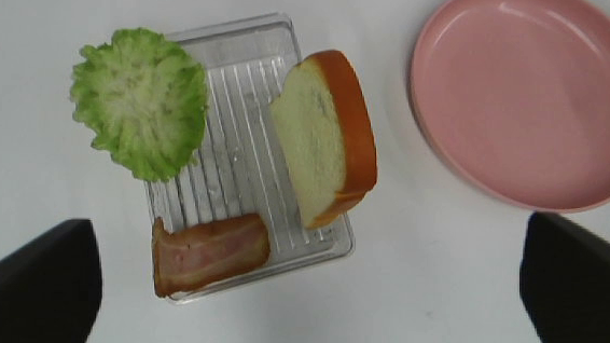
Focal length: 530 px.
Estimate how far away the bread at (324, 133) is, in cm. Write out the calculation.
True span ≈ 10.0 cm
Opposite edges: (304, 60), (346, 210)
Span in the image = √((346 − 304)² + (210 − 60)²) = 156 px
Distance from the camera = focal length × true span ÷ span in the image = 530 × 10.0 ÷ 156 = 34.0 cm
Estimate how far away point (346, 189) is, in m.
0.315
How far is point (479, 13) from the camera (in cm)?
48.6
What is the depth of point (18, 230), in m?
0.399
